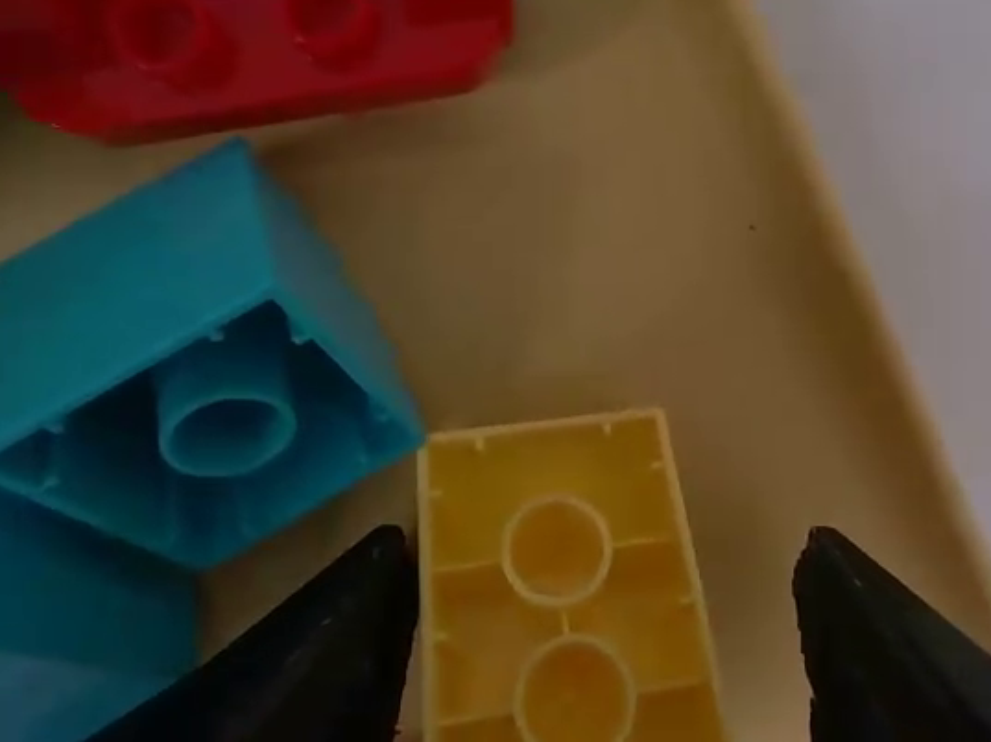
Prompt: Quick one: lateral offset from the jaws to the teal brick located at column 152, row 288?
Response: 4.5 centimetres left

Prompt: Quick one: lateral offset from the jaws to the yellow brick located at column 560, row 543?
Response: 0.5 centimetres left

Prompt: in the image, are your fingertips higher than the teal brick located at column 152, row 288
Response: no

